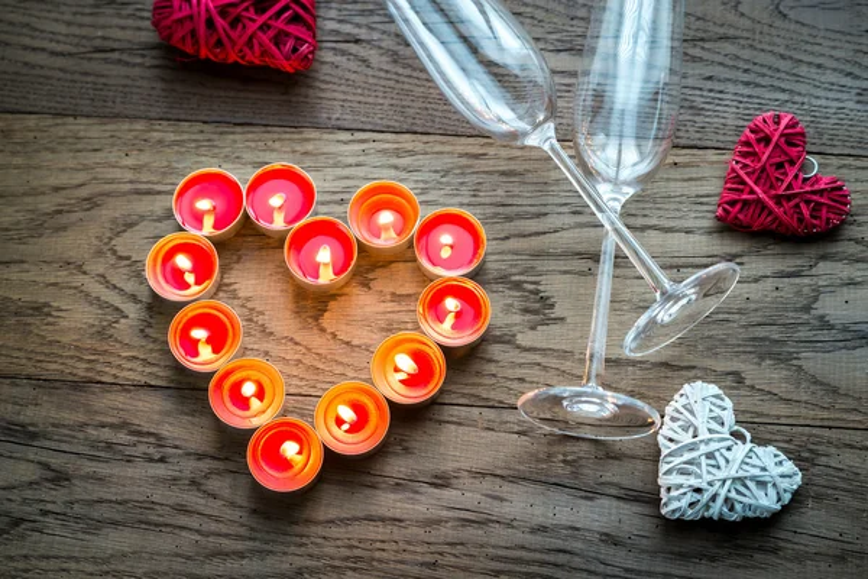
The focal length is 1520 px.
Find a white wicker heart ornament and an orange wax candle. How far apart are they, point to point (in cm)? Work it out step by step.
White wicker heart ornament: pixel (718, 462), depth ≈ 74.5 cm
Orange wax candle: pixel (352, 419), depth ≈ 76.4 cm
Offset across the image ≈ 18.2 cm
Depth offset = 76.4 − 74.5 = 1.9 cm
Distance = √(offset across the image² + depth offset²) = √(18.2² + 1.9²) = 18.3 cm
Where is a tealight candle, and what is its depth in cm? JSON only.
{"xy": [285, 455], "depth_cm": 76.0}
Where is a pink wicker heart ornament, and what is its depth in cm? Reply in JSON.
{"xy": [779, 183], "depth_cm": 78.2}
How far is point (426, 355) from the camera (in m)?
0.776
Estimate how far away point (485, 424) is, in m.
0.776
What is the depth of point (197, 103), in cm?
82.4
